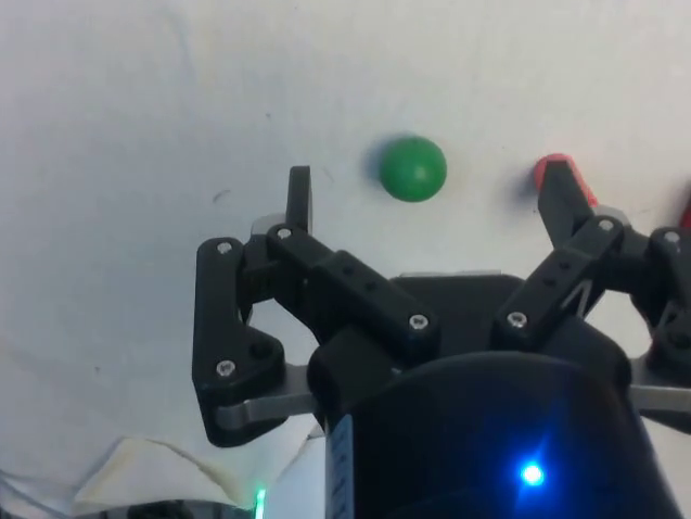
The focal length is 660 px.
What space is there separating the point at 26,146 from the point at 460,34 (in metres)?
0.297

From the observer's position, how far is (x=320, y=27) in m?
0.404

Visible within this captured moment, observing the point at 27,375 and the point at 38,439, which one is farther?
the point at 38,439

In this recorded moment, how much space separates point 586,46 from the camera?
40.8cm

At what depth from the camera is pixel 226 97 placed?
0.431m

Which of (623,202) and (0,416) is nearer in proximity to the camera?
(623,202)

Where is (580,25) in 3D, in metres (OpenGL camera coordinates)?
(0.141, 0.140, -0.401)

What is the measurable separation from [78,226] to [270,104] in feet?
0.578

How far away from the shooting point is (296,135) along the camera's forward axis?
44.5cm

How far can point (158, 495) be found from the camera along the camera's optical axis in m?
0.663

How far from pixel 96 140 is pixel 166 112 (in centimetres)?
5.5

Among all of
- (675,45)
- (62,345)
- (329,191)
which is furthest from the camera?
(62,345)

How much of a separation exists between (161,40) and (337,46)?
10.9cm

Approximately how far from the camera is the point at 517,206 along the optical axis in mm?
474

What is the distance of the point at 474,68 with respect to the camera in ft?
1.369

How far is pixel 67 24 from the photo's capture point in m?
0.407

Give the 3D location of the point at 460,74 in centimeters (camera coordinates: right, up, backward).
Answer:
(7.2, 11.7, -42.0)

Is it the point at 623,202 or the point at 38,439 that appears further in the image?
the point at 38,439

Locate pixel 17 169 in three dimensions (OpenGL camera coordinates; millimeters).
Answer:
(-228, 62, -465)

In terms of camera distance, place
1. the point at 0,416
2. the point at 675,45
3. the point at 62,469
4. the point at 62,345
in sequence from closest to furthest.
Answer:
the point at 675,45
the point at 62,345
the point at 0,416
the point at 62,469

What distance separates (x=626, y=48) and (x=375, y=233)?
0.663 ft

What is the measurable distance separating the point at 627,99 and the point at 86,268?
0.405m

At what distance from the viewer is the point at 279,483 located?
0.663m
